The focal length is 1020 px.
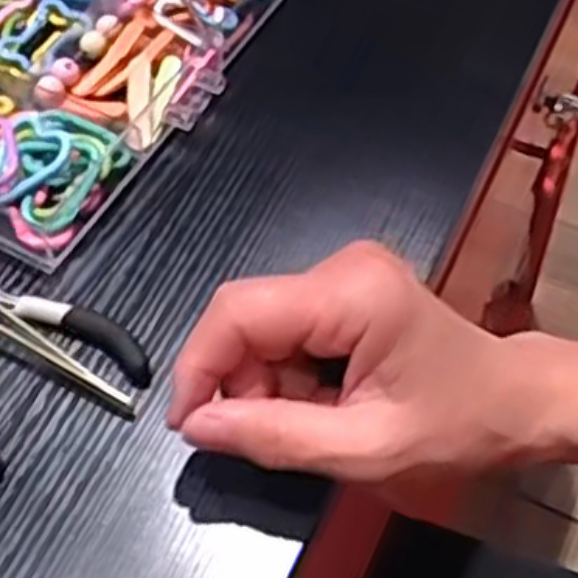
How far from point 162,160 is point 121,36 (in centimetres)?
7.8

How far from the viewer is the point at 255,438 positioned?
1.105 feet

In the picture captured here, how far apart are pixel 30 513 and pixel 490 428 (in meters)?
0.165

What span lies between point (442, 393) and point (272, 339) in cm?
5.9

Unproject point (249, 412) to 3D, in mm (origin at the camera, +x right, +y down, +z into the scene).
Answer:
(-14, 40, 339)

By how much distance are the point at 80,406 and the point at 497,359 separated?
0.156m

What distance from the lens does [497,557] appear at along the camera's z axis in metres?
0.647

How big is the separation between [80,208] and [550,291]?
938 millimetres

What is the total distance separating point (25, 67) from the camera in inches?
18.82

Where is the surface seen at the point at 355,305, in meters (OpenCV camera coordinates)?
(0.021, 0.005, 0.328)

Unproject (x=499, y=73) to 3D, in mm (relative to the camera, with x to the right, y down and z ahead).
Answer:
(133, -137, 646)

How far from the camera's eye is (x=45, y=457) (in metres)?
0.379

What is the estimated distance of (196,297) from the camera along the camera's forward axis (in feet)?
1.371

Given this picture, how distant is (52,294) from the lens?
0.418 m

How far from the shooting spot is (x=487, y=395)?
351 millimetres

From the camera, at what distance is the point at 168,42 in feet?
1.595

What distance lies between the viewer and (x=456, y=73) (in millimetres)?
641
